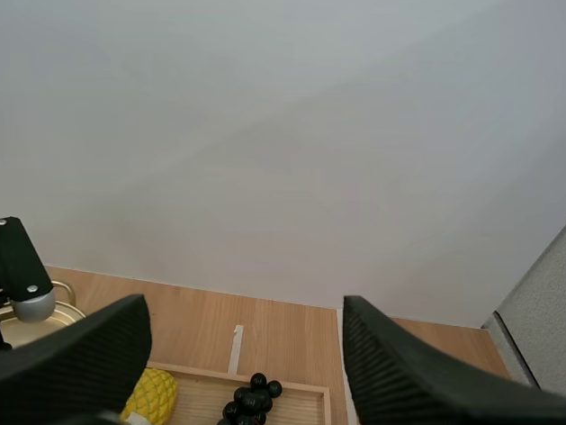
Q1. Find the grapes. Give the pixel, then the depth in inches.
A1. [249, 405], 15.2 inches

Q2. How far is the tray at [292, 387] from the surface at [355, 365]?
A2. roughly 15.5 inches

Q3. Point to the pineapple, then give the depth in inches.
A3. [153, 392], 14.8 inches

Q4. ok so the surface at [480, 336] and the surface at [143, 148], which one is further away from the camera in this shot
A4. the surface at [480, 336]

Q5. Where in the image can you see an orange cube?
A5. no orange cube in view

